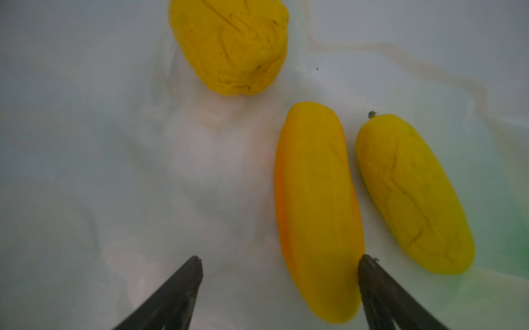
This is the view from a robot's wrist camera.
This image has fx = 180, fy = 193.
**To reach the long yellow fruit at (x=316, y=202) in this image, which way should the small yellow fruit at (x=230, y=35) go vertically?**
down

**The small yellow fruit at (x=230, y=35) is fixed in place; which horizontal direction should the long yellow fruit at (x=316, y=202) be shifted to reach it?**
left

